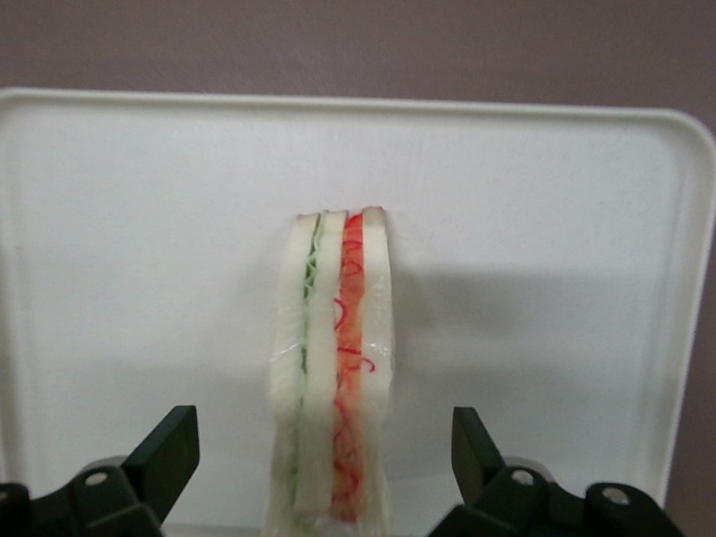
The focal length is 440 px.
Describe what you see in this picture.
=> A wrapped sandwich with green and orange-red fillings lies on a white rectangular tray with rounded corners. The tray rests on a plain brownish surface, and two black gripper fingers reach in from the bottom edge on either side of the sandwich.
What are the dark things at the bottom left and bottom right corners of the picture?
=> They are the black fingers of the gripper.
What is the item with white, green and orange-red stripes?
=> It looks like a layered sandwich in clear wrapping.
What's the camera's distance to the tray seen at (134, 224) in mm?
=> 232
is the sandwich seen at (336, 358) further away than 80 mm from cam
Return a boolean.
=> True
